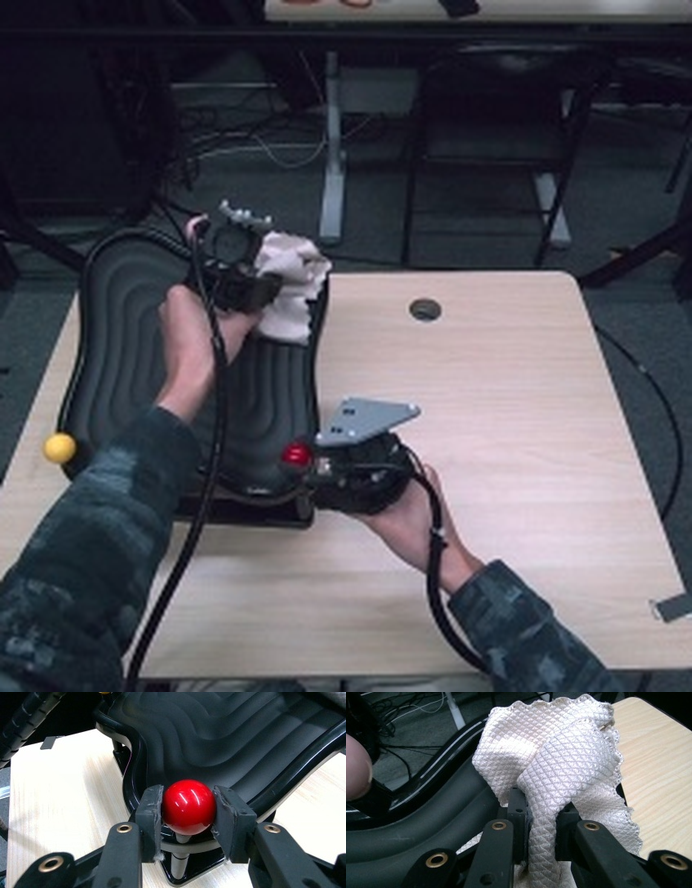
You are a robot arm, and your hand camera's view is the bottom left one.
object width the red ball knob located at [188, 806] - 2.5 centimeters.
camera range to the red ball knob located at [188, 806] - 7.8 centimeters.
